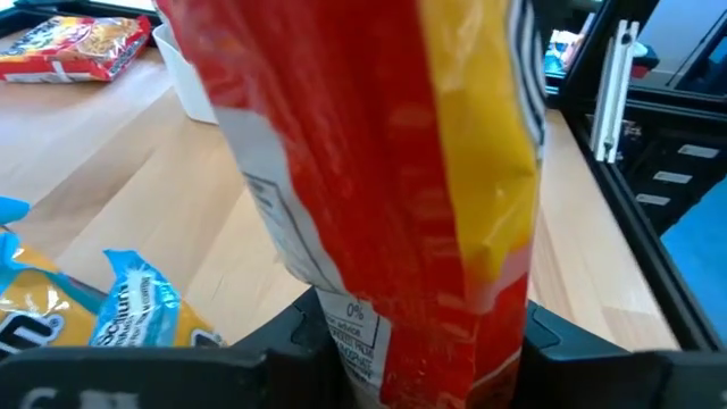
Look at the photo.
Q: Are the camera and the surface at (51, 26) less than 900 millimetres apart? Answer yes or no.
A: Yes.
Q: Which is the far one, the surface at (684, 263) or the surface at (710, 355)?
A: The surface at (684, 263).
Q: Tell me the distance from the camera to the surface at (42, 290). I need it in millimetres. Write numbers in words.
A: One hundred twenty-three millimetres.
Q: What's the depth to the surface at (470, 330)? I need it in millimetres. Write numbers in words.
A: Fifty-six millimetres.
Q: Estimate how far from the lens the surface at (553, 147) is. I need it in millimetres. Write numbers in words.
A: Four hundred twelve millimetres.
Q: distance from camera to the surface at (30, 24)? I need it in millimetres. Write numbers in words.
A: Four hundred eighty millimetres.
